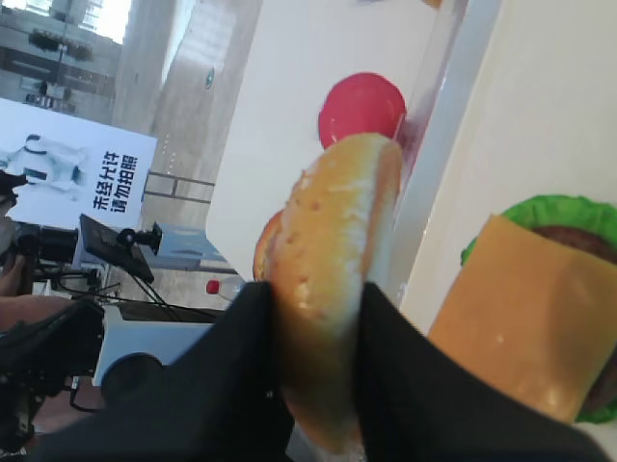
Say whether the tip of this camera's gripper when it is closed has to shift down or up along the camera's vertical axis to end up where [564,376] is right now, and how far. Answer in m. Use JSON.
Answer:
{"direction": "down", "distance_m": 0.044}

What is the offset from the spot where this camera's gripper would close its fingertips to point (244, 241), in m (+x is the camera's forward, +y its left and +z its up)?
(0.521, 0.091, -0.009)

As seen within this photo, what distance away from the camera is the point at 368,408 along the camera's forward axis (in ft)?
0.318

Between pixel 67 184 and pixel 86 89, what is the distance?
3195 mm

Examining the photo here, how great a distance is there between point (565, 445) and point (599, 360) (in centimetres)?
17.5

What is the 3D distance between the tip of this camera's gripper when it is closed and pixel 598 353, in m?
0.147

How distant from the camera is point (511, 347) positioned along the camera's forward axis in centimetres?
22.5

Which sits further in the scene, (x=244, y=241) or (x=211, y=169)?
(x=211, y=169)

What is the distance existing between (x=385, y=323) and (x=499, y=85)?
0.287 metres

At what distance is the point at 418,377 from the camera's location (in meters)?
0.074

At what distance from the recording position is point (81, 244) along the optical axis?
1.195 meters

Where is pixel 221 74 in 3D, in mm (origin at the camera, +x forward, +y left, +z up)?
(3424, 653, 1029)

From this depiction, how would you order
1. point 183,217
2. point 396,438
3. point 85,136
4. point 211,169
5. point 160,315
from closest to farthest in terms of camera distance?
point 396,438 → point 160,315 → point 85,136 → point 211,169 → point 183,217

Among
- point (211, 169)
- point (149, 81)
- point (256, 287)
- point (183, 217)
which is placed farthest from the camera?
point (149, 81)

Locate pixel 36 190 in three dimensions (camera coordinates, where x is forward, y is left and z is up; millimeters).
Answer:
(2407, 1395, 133)

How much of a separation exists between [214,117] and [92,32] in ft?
8.852

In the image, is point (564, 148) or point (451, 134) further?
point (451, 134)

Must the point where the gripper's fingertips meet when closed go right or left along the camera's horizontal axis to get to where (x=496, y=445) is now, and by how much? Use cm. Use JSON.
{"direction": "right", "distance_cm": 2.1}

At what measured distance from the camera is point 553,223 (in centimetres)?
25.8

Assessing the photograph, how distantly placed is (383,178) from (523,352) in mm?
144

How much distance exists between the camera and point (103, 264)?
111.7cm

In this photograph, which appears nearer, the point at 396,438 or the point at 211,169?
the point at 396,438

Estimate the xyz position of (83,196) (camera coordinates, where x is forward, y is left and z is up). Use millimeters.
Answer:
(2483, 1194, 102)

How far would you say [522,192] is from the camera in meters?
0.303

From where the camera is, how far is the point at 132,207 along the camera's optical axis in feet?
8.447

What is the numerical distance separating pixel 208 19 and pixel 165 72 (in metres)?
0.949

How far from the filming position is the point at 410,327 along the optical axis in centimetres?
9.3
